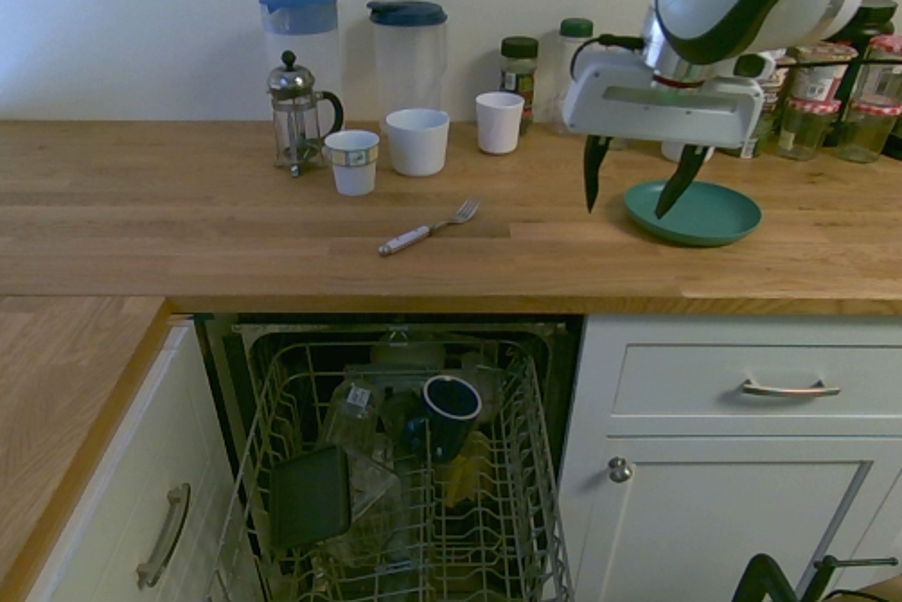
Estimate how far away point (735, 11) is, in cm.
52.3
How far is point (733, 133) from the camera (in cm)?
75.0
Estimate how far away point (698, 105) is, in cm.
73.2
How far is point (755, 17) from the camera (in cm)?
52.1
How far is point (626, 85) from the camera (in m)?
0.719
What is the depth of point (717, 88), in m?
0.708
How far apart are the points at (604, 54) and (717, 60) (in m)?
0.172
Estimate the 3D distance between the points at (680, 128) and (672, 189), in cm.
7.7
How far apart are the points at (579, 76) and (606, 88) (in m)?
0.031
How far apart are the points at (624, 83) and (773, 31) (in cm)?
18.1
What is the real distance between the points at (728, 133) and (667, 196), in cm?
9.2
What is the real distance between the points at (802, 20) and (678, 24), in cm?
9.9
